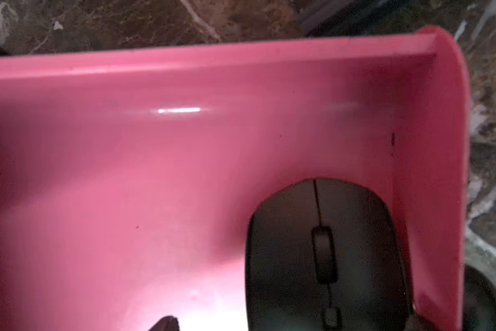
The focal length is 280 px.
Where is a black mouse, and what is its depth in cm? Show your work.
Position in the image: (327, 293)
Edge pixels: (246, 295), (408, 295)
Apparent size = 408 - 246 = 162 px
Physical size ≈ 5.6 cm
Distance from the camera = focal length · physical size / apparent size = 280 · 5.6 / 162 = 9.7 cm
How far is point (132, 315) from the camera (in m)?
0.12
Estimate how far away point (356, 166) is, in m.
0.11
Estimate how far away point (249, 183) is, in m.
0.11
